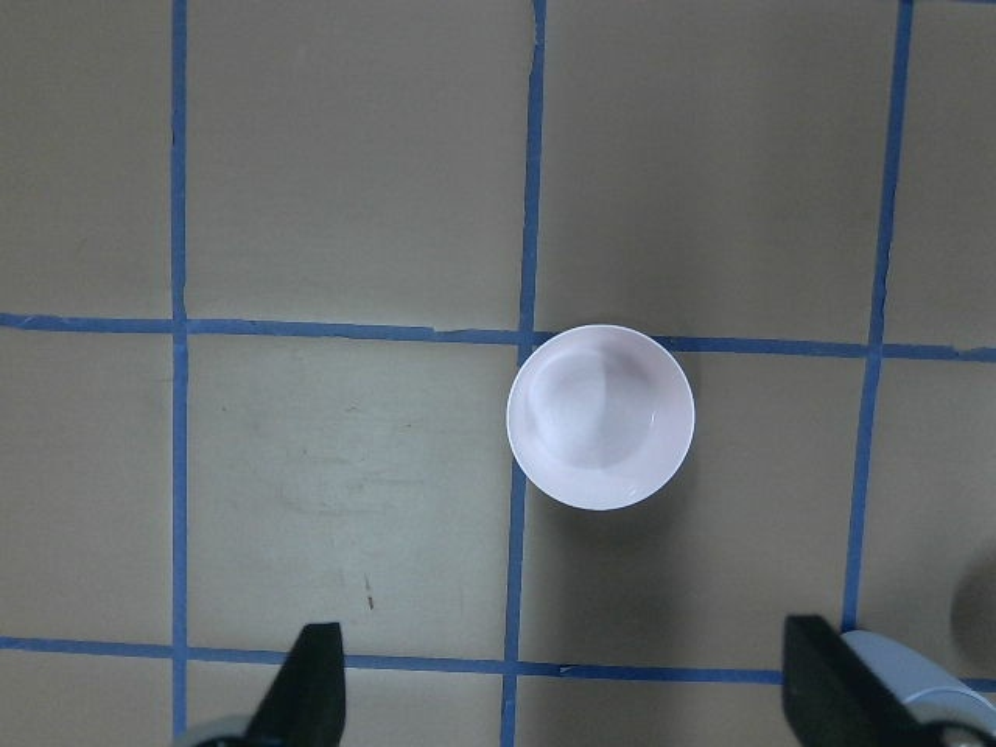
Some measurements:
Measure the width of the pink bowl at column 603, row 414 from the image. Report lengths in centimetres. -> 12.0 centimeters
